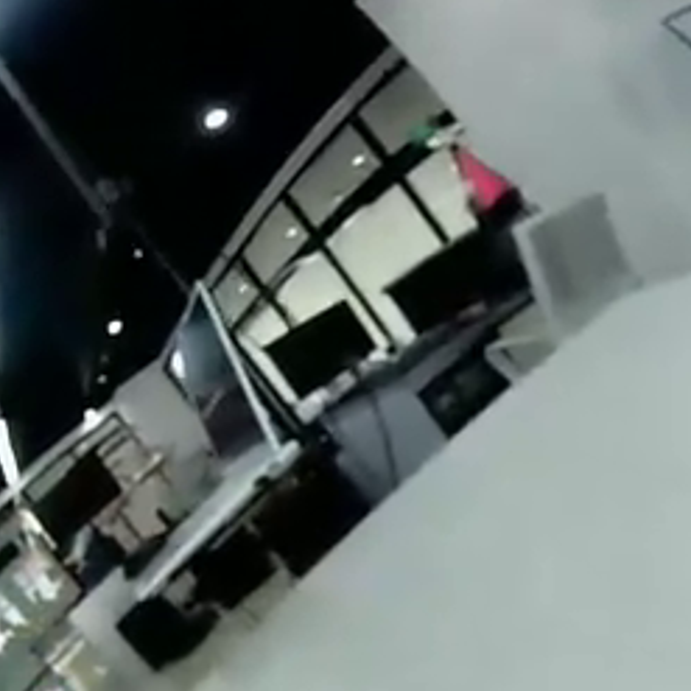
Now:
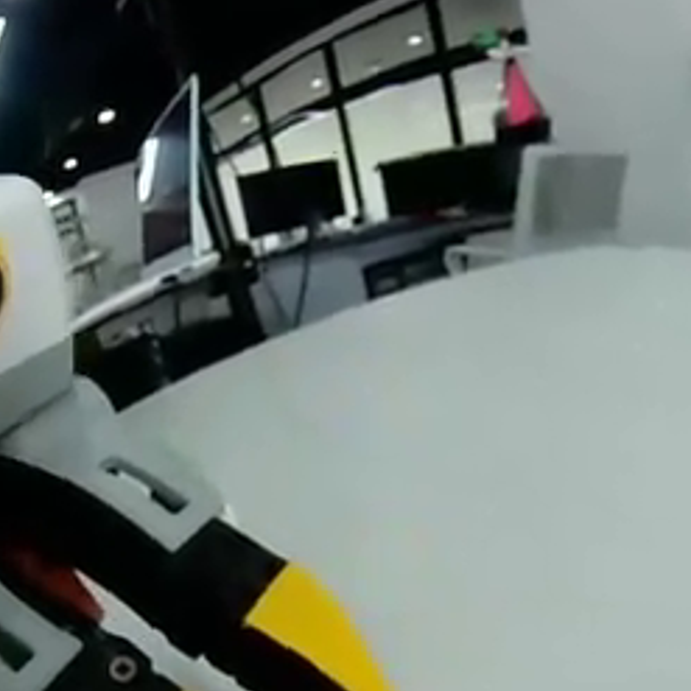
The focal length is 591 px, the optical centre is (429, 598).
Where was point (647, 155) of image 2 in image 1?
[618, 185]
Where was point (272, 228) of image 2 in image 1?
[317, 384]
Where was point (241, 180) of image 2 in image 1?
[268, 349]
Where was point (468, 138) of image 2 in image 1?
[452, 233]
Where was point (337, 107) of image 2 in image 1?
[320, 248]
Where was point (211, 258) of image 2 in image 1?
[291, 447]
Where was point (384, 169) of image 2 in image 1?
[391, 290]
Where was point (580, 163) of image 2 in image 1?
[565, 219]
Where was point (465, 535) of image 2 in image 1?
[651, 671]
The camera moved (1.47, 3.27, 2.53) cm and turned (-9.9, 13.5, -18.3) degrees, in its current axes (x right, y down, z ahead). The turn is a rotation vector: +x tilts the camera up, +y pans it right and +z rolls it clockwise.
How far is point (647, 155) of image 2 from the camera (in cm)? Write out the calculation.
In image 1: (618, 185)
Lens distortion: too large to triangulate
Depth ≈ 172.5 cm
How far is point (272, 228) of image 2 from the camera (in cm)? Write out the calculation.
In image 1: (317, 384)
Lens distortion: too large to triangulate
Depth ≈ 223.8 cm
